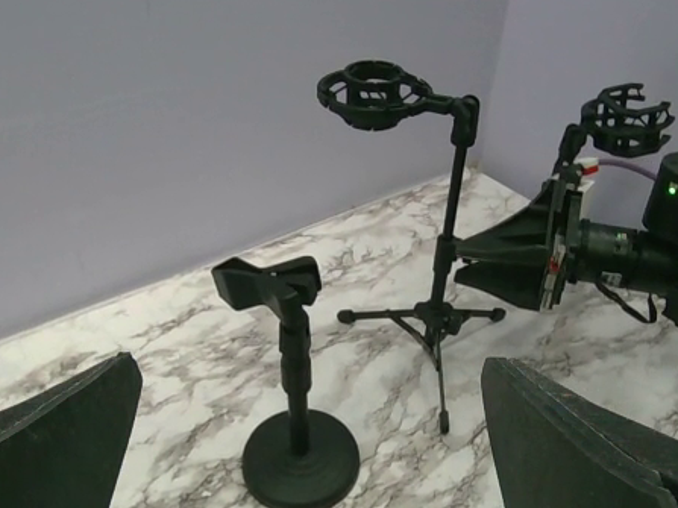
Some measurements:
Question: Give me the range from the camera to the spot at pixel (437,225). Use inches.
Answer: About 34.6 in.

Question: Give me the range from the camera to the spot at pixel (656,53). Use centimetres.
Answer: About 75.5 cm.

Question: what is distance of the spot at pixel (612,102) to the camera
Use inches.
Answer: It's 27.8 in away.

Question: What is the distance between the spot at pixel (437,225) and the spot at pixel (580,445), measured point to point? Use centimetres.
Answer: I get 80.0 cm.

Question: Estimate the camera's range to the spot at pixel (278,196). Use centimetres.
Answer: Roughly 82.1 cm from the viewpoint.

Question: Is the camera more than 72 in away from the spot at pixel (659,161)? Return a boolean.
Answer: false

